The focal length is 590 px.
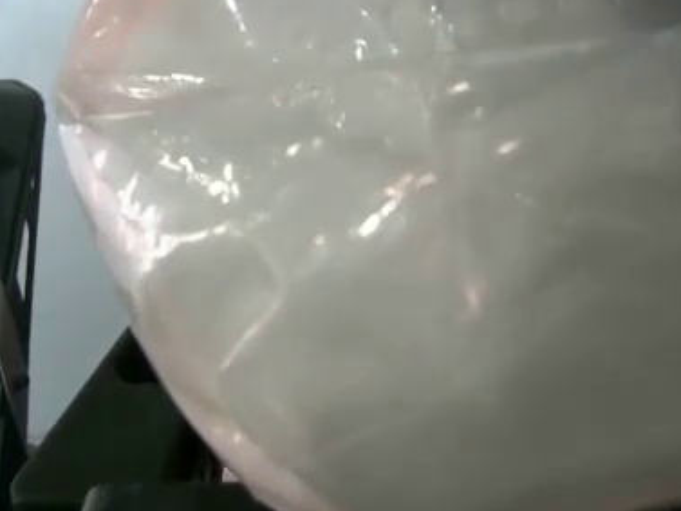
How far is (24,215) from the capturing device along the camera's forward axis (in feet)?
1.689

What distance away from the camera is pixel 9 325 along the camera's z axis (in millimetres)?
469

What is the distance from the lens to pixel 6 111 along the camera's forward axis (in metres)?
0.548

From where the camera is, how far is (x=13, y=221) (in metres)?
0.505
